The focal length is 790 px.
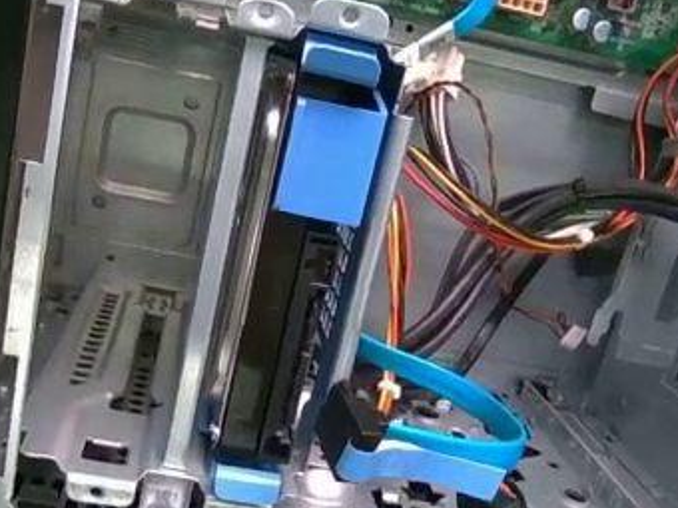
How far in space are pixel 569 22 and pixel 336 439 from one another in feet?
0.754

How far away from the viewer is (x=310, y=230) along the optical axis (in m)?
0.192

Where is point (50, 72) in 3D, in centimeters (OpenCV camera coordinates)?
(-6.0, -3.8, 15.9)

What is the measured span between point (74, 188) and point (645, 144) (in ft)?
0.784

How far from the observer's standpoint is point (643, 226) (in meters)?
0.309

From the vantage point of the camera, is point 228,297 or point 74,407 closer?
point 228,297

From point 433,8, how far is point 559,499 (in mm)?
192

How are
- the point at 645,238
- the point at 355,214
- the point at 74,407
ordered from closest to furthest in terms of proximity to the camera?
the point at 355,214
the point at 74,407
the point at 645,238

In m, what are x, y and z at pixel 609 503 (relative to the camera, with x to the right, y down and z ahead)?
(0.096, 0.089, 0.289)

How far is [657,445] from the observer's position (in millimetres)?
328

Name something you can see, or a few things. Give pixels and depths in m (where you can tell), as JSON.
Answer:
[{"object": "blue flat cable", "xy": [431, 441]}, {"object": "disk", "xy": [292, 329], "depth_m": 0.200}, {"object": "metal drive cage", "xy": [112, 281], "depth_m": 0.338}]

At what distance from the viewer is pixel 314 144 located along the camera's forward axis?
0.183 m

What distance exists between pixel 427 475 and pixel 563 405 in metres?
0.224

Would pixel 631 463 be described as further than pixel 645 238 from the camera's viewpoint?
Yes

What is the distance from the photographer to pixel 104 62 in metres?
0.322

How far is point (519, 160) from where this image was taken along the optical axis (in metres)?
0.358

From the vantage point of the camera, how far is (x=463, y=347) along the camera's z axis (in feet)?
1.217

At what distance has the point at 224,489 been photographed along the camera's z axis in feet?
0.645
